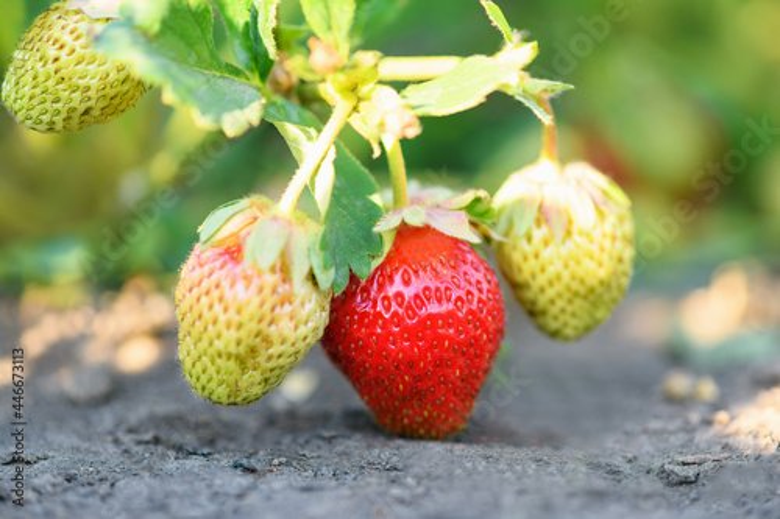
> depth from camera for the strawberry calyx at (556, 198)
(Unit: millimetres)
256 mm
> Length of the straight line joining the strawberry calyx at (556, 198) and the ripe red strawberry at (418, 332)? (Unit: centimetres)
4.2 cm
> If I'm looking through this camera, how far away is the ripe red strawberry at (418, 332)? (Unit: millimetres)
239 mm
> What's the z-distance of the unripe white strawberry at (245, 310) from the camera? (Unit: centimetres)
22.0 cm
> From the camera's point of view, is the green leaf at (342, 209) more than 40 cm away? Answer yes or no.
no
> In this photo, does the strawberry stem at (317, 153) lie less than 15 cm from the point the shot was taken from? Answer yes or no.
no
